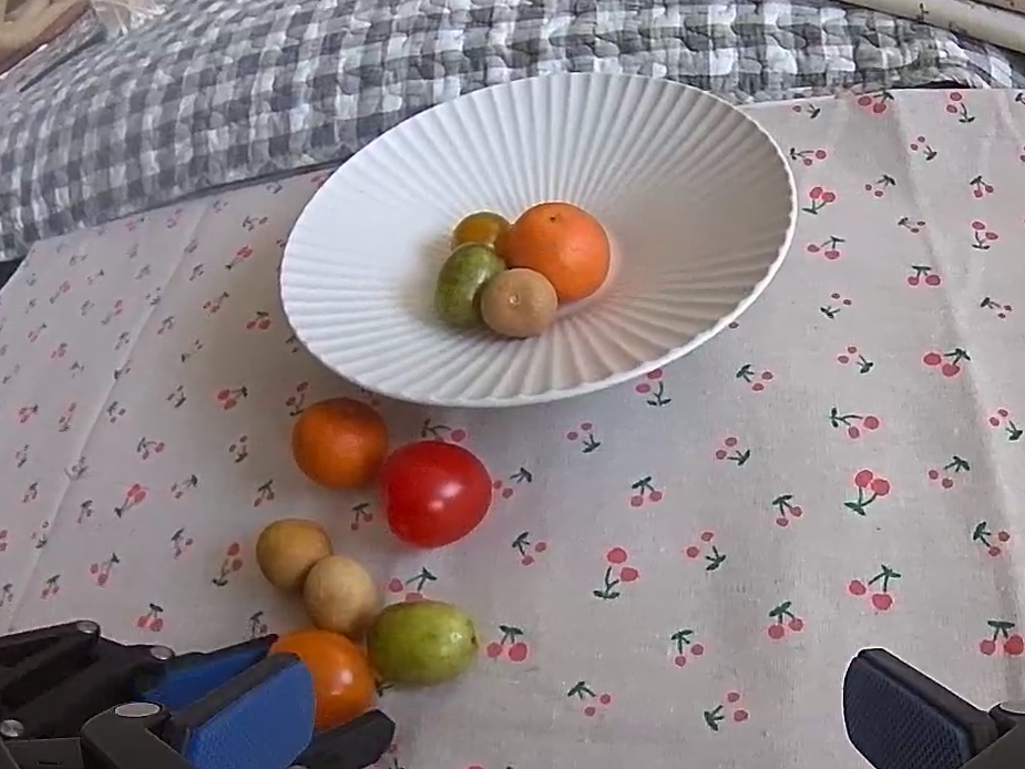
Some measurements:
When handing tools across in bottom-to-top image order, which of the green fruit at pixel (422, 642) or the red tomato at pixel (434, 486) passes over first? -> the green fruit
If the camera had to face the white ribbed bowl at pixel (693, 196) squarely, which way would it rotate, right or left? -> right
